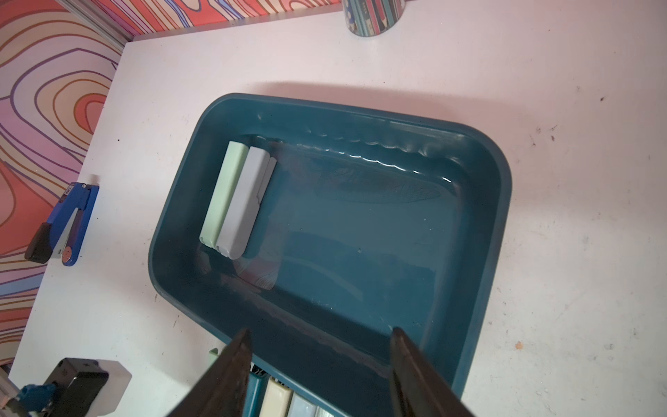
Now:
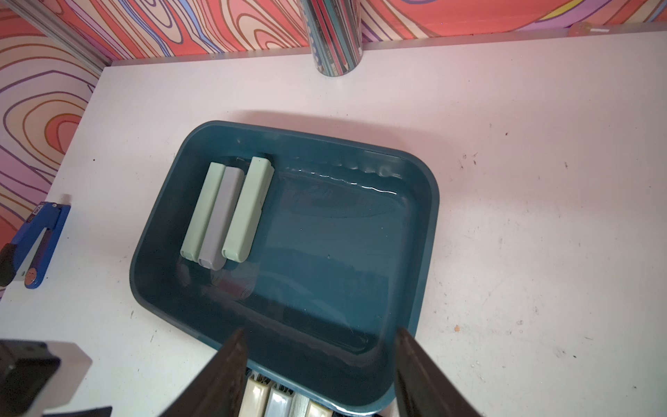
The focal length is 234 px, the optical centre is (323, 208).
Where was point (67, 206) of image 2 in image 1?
[95, 187]
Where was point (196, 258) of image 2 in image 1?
[214, 244]
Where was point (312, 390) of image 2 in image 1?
[341, 410]
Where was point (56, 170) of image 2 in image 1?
[85, 151]
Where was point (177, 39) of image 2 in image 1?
[195, 6]
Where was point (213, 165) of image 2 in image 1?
[231, 144]
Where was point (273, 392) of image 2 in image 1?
[296, 396]
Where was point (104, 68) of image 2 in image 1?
[126, 43]
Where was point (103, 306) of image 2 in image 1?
[130, 288]
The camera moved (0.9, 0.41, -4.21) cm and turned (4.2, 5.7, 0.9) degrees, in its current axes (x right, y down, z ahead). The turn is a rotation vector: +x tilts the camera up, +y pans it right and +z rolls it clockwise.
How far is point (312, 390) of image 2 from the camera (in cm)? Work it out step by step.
Same point in image 1: (341, 410)
Lens distortion: small, but non-square pixels can throw off triangulation
Estimated depth ≈ 21.2 cm
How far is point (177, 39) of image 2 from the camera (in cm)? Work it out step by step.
Same point in image 1: (195, 6)
Lens distortion: small, but non-square pixels can throw off triangulation
Estimated depth ≈ 49.8 cm
